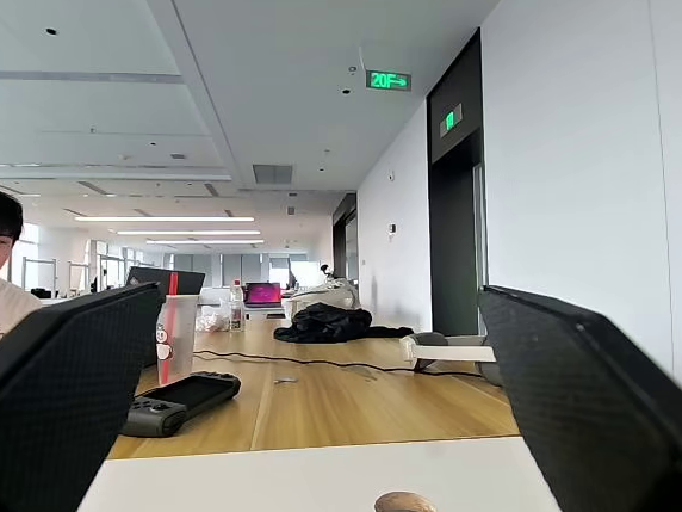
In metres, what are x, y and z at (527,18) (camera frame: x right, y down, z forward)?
(0.926, -1.176, 1.892)

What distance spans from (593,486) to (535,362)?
21 mm

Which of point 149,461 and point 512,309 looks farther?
point 149,461

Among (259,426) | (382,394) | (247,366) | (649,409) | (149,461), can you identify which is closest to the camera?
(649,409)

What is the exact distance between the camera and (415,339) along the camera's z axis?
0.73 m

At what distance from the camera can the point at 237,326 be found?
145.6cm

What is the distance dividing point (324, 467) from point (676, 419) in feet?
1.22

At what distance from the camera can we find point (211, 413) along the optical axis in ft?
1.67

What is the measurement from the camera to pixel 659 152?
3.964 feet

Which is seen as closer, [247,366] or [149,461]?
[149,461]

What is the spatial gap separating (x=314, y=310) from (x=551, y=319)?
1316mm

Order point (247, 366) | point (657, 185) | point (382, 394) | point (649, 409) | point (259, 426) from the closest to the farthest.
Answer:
point (649, 409)
point (259, 426)
point (382, 394)
point (247, 366)
point (657, 185)

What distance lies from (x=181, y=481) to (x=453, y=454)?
0.28m

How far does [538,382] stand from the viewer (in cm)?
6.7

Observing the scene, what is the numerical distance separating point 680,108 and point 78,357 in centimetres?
160.3

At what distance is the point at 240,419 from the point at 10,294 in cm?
76.4

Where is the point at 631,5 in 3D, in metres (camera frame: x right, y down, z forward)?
(1.015, -0.874, 1.321)

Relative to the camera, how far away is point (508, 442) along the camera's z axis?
0.41 m

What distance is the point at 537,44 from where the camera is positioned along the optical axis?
1813mm

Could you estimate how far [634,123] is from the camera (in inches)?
51.08

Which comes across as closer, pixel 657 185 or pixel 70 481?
pixel 70 481

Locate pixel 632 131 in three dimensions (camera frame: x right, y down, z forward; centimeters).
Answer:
(100.8, -42.7, 130.5)

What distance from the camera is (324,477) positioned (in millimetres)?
336
